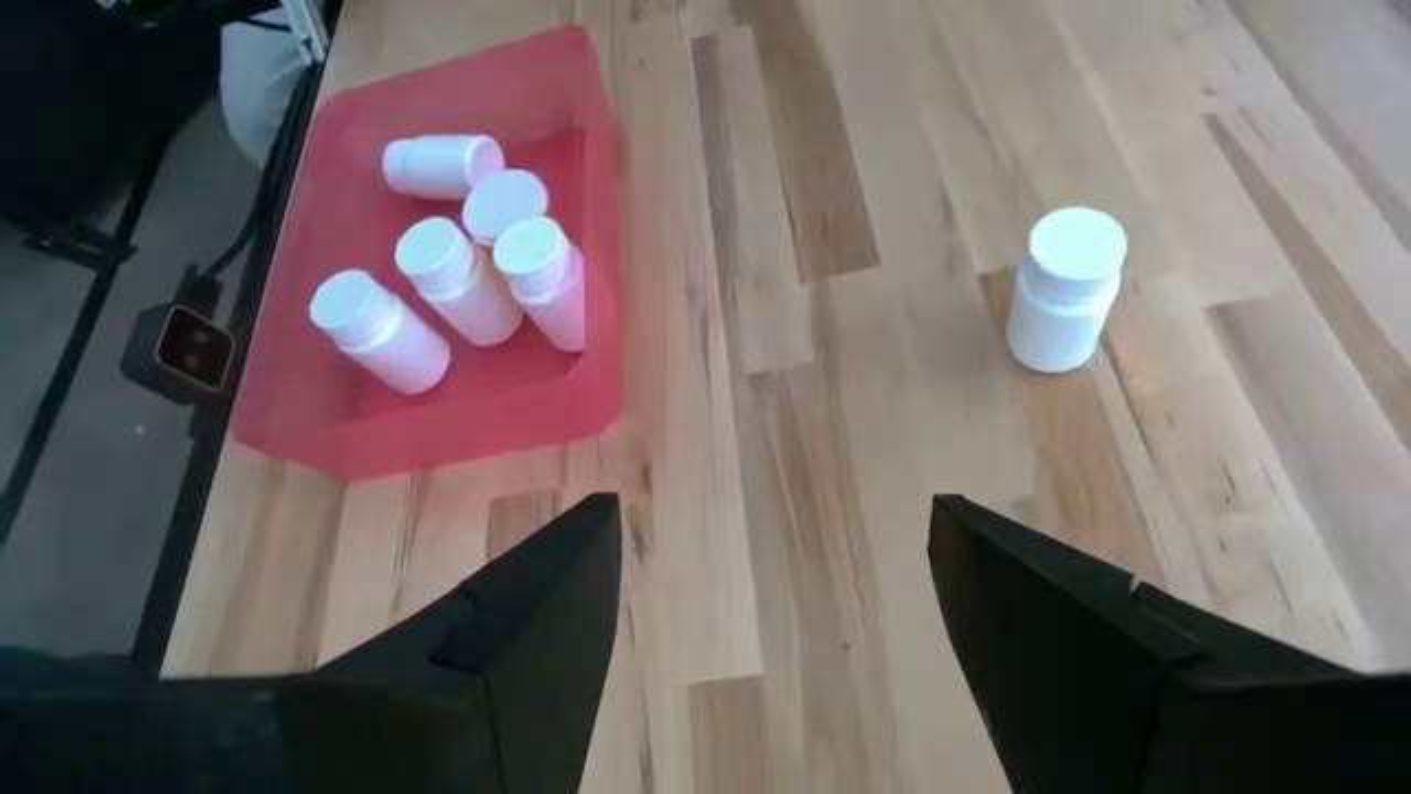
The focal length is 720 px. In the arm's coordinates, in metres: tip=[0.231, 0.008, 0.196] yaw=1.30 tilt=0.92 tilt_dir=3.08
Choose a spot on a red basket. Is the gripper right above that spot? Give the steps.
Red basket: at (525, 395)
Where the gripper would land: (885, 701)
Error right in the image ≈ -0.136 m
Error up in the image ≈ 0.120 m
Image right, in the arm's axes = (cos(yaw), sin(yaw)) = (cos(1.30), sin(1.30)) = (0.267, 0.964)
Image up, in the arm's axes = (-sin(yaw), cos(yaw)) = (-0.964, 0.267)
Move = error right × image right + error up × image up = -0.136 × (0.267, 0.964) + 0.120 × (-0.964, 0.267) = (-0.152, -0.099) m
Target = tip + move = (0.231, 0.008) + (-0.152, -0.099) = (0.079, -0.091) m
Distance to move = √((-0.152)² + (-0.099)²) = 0.181 m
Lined up (within 0.02 m)? 0.181 ≥ 0.02, so no
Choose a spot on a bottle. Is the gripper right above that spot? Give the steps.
Bottle: at (384, 338)
Where the gripper would land: (885, 701)
Error right in the image ≈ -0.222 m
Error up in the image ≈ 0.168 m
Image right, in the arm's axes = (cos(yaw), sin(yaw)) = (cos(1.30), sin(1.30)) = (0.267, 0.964)
Image up, in the arm's axes = (-sin(yaw), cos(yaw)) = (-0.964, 0.267)
Move = error right × image right + error up × image up = -0.222 × (0.267, 0.964) + 0.168 × (-0.964, 0.267) = (-0.221, -0.169) m
Target = tip + move = (0.231, 0.008) + (-0.221, -0.169) = (0.010, -0.161) m
Distance to move = √((-0.221)² + (-0.169)²) = 0.278 m
Lined up (within 0.02 m)? 0.278 ≥ 0.02, so no
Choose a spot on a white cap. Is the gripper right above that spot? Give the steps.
White cap: at (508, 199)
Where the gripper would land: (885, 701)
Error right in the image ≈ -0.159 m
Error up in the image ≈ 0.235 m
Image right, in the arm's axes = (cos(yaw), sin(yaw)) = (cos(1.30), sin(1.30)) = (0.267, 0.964)
Image up, in the arm's axes = (-sin(yaw), cos(yaw)) = (-0.964, 0.267)
Move = error right × image right + error up × image up = -0.159 × (0.267, 0.964) + 0.235 × (-0.964, 0.267) = (-0.269, -0.091) m
Target = tip + move = (0.231, 0.008) + (-0.269, -0.091) = (-0.038, -0.083) m
Distance to move = √((-0.269)² + (-0.091)²) = 0.284 m
Lined up (within 0.02 m)? 0.284 ≥ 0.02, so no
